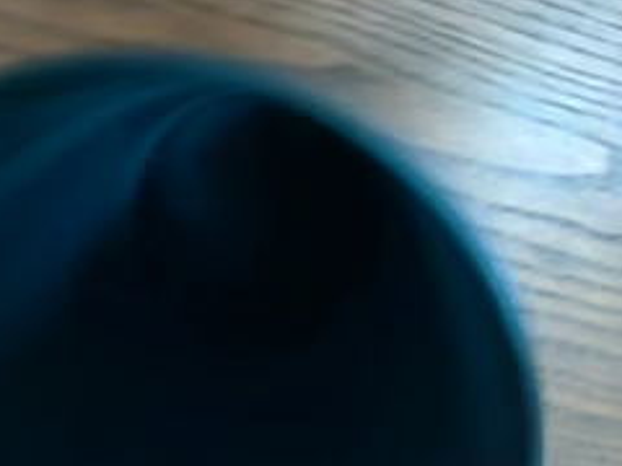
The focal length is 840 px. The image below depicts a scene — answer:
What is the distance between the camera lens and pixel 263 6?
0.247 metres

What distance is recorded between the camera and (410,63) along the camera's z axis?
249mm

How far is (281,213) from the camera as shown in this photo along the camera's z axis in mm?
258

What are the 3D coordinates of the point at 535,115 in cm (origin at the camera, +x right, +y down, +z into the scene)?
(6.6, -3.5, 25.0)

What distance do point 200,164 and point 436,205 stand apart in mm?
73

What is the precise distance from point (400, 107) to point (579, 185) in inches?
2.32

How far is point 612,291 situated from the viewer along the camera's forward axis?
260 millimetres

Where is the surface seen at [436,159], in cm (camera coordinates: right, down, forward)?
(3.8, -2.2, 25.4)

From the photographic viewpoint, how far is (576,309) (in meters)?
0.262

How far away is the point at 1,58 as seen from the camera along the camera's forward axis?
25.3cm

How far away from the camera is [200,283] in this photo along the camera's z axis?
263 millimetres

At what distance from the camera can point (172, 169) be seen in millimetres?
257

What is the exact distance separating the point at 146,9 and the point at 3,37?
4.4 centimetres

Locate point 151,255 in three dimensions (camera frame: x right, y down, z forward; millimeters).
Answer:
(-49, 7, 261)

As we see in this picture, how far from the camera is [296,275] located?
0.262 m
